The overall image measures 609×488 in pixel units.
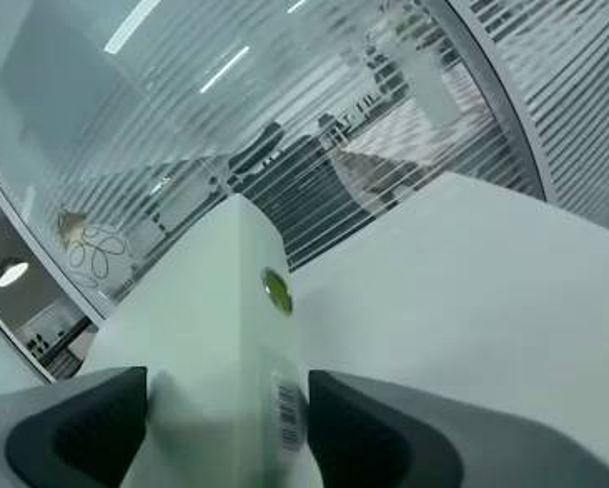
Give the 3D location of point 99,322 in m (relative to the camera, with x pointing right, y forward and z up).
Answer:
(-0.558, 0.525, -0.225)

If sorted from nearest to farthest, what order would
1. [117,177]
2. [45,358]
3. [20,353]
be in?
[117,177] → [20,353] → [45,358]

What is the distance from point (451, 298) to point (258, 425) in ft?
0.722

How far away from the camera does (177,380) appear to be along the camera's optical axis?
0.077 metres

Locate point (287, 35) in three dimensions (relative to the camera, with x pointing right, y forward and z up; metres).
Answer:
(-0.007, 0.354, 0.341)

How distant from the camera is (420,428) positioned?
49mm

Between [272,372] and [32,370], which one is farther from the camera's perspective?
[32,370]

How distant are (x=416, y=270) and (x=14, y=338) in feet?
5.517

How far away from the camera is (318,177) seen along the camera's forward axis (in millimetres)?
444

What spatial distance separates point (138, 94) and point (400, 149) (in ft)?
1.585

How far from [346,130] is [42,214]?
2.452ft

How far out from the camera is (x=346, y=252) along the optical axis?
1.388ft

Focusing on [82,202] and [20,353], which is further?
[20,353]

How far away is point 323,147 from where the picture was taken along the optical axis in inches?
16.79

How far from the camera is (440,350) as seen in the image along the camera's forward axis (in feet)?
0.631

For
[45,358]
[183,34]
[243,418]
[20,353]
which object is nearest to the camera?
[243,418]

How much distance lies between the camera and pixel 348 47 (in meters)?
0.368

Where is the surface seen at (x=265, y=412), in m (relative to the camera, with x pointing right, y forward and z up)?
(-0.009, 0.068, -0.051)

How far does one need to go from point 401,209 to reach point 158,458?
0.434m

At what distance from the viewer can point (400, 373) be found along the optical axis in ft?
0.642

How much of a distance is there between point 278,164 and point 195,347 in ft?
1.282

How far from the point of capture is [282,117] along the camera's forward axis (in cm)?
40.4

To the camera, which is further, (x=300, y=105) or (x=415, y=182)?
(x=415, y=182)
